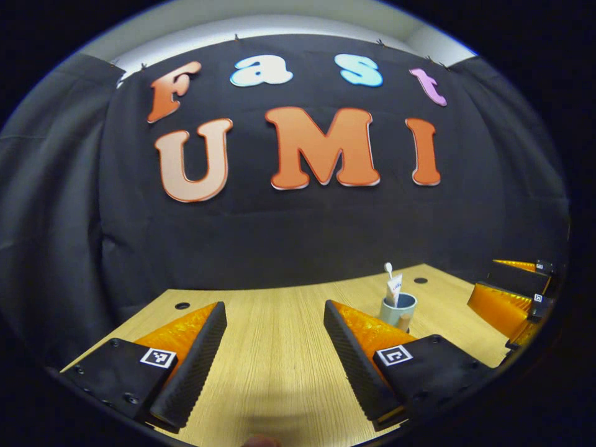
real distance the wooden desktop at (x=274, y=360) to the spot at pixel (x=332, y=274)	34.3 cm
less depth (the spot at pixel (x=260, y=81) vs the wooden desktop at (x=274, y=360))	The wooden desktop at (x=274, y=360)
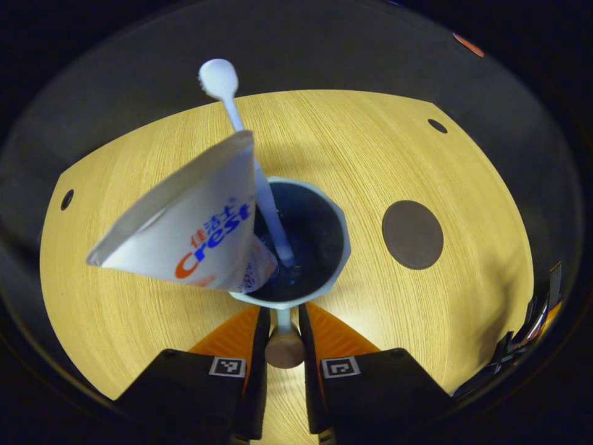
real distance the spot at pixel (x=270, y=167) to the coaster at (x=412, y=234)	22.6 cm
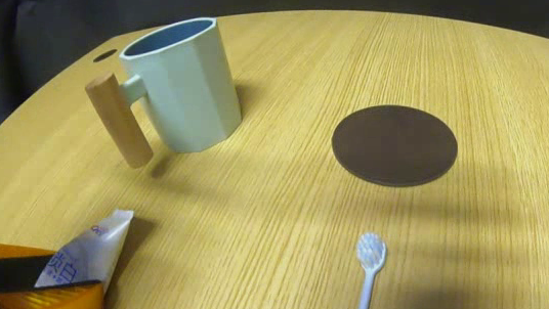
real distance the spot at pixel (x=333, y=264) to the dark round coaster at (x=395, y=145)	11.2 cm
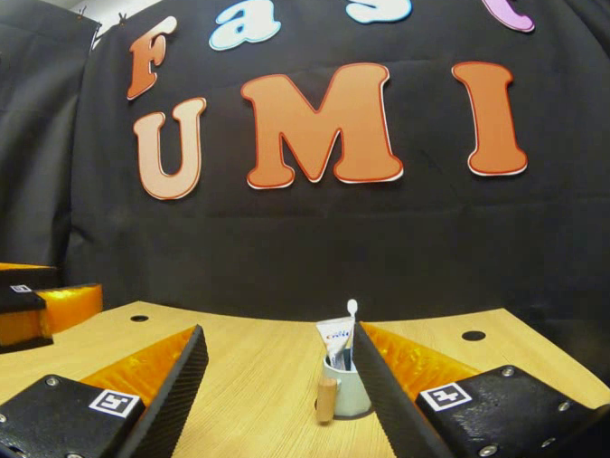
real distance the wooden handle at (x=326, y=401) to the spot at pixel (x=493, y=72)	79.8 cm
